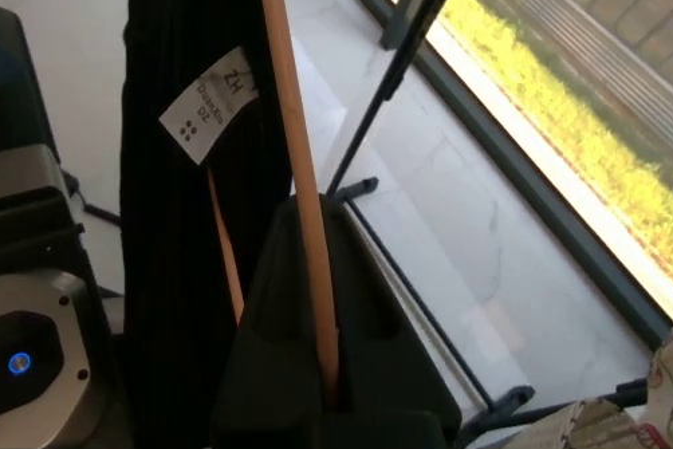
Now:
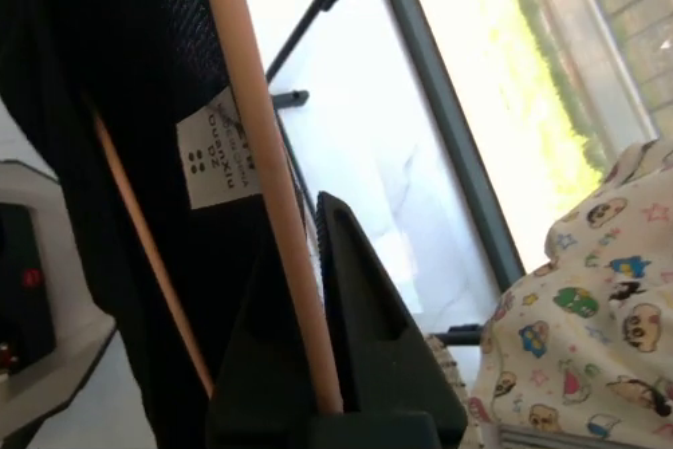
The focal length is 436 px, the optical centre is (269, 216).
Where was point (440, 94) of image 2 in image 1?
[504, 151]
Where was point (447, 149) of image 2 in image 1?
[528, 202]
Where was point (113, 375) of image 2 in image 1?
out of view
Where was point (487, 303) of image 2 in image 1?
[632, 355]
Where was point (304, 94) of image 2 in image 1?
[374, 180]
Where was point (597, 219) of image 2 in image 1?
out of view
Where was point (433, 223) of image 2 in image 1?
[540, 278]
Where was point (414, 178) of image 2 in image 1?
[505, 237]
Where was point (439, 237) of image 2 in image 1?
[551, 292]
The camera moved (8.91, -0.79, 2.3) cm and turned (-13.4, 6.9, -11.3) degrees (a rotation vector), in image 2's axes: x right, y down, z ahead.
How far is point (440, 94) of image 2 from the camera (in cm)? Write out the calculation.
Same point in image 1: (504, 151)
Lens distortion: small
With the camera's turn undone = (504, 151) rotated by (13.4, -6.9, 11.3) degrees = (468, 92)
Shift in x = 468 - 440 = 28 px
Pixels from centre = 468 - 269 = 199 px
Depth = (focal length × move right - pixels from centre × move ahead) / shift = (436 × 8.91 - 199 × 2.3) / 28 = (3884.76 - 457.7) / 28 = 3427.06 / 28 = 122.4 cm
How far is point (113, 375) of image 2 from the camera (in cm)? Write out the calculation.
Same point in image 1: out of view, so can't triangulate
Estimated depth ≈ 81.9 cm
